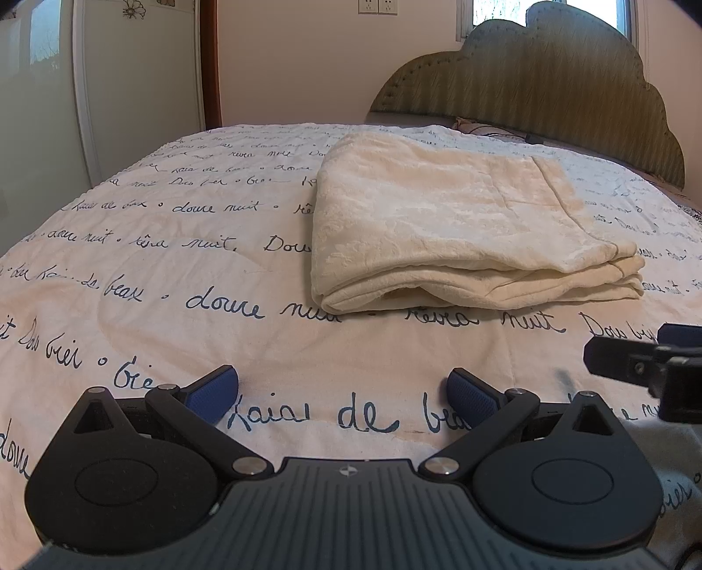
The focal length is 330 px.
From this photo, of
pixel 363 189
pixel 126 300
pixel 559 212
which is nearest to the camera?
pixel 126 300

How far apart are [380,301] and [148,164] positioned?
447 mm

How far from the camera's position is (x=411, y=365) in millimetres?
148

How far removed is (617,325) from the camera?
0.549 feet

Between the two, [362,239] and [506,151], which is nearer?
[362,239]

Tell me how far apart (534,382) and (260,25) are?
167.0 centimetres

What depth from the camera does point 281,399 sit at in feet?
0.433

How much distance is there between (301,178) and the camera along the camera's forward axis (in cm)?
35.3

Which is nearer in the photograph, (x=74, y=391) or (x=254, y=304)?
(x=74, y=391)

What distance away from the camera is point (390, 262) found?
154mm

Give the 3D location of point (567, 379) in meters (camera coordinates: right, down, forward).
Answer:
(0.115, 0.045, 0.138)

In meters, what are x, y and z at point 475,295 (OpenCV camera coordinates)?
(0.067, 0.001, 0.162)

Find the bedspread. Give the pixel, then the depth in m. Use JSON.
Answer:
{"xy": [176, 272], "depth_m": 0.199}

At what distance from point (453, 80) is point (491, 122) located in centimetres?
26.6

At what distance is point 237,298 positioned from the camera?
0.182 metres

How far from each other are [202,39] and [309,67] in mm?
552

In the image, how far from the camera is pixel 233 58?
1.192 m

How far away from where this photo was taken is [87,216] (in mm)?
264

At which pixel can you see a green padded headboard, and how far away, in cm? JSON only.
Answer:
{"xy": [549, 97], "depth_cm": 113.8}

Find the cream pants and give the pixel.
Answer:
[456,228]
